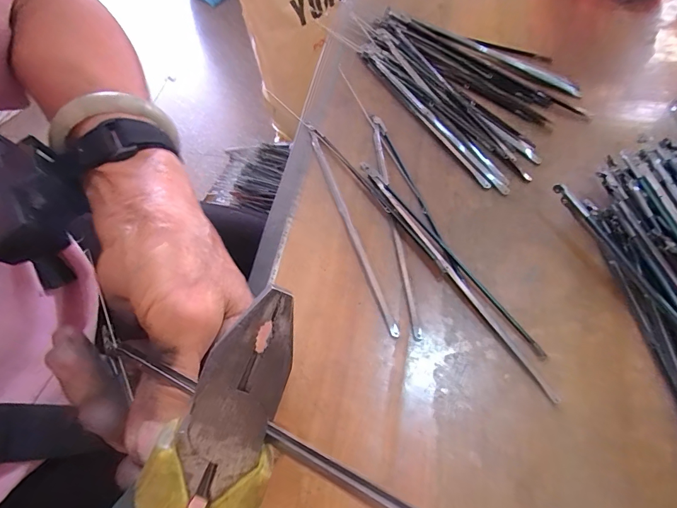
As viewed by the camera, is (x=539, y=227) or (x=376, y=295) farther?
(x=539, y=227)

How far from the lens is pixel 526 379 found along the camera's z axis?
20.7cm

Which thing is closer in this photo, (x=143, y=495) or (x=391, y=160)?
(x=143, y=495)

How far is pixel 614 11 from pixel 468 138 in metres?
0.24

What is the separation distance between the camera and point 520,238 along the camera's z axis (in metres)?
0.26

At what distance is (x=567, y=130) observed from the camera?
305 millimetres

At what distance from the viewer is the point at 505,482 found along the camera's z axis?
0.18 meters

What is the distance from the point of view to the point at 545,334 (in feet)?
0.72

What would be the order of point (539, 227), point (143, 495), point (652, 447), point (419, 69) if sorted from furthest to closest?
point (419, 69) → point (539, 227) → point (652, 447) → point (143, 495)

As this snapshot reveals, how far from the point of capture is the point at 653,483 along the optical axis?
0.602 feet

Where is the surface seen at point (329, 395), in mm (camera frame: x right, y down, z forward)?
(-5, 79, 208)

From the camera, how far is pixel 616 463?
188 millimetres

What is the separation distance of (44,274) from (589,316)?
0.36m

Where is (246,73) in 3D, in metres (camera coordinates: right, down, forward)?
(-0.335, -0.659, 1.369)

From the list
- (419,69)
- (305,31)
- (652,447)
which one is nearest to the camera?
(652,447)

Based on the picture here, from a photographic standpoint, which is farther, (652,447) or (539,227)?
(539,227)

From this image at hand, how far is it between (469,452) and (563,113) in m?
0.27

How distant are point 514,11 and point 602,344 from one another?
44.3cm

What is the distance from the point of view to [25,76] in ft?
0.78

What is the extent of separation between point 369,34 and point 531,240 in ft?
0.83

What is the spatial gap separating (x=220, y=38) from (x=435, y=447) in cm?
169.4

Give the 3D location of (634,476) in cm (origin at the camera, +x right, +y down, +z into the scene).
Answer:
(14.6, 11.0, 18.5)

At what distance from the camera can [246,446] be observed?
100 mm
